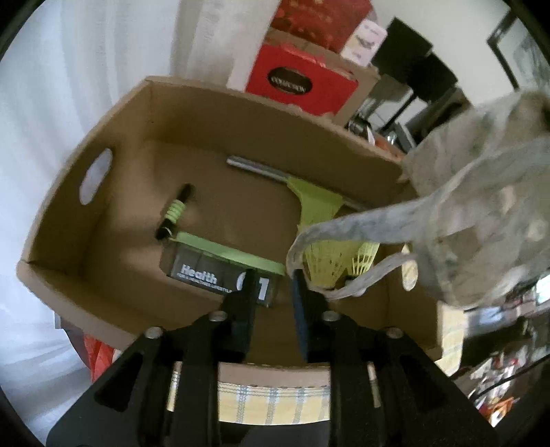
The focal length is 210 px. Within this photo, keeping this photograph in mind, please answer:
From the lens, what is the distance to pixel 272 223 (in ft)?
0.771

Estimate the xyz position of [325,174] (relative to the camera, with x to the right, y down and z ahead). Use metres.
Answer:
(0.066, -0.059, 0.258)

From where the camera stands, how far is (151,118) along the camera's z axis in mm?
201

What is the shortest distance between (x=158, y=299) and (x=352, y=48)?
72.2cm

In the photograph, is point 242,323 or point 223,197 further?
point 223,197

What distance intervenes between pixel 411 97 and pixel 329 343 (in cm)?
106.5

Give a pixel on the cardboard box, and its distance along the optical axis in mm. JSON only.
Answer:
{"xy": [103, 213], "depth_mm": 172}

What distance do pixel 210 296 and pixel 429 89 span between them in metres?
1.019

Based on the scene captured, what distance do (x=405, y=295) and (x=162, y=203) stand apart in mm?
294

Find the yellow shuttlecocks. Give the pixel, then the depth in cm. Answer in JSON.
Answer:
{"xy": [330, 265], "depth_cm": 19.0}

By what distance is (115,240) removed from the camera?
168 mm

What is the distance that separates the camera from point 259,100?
18.8cm

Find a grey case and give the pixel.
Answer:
[220,272]

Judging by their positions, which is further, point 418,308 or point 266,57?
point 266,57

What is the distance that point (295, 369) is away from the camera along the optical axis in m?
0.097

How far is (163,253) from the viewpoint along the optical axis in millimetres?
182

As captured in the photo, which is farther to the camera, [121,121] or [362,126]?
[362,126]

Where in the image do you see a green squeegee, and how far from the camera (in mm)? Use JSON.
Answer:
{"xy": [309, 199], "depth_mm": 231}

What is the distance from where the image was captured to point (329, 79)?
17.06 inches

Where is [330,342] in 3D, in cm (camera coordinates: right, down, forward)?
(2.0, 4.4, 6.5)

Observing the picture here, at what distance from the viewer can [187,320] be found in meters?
0.163
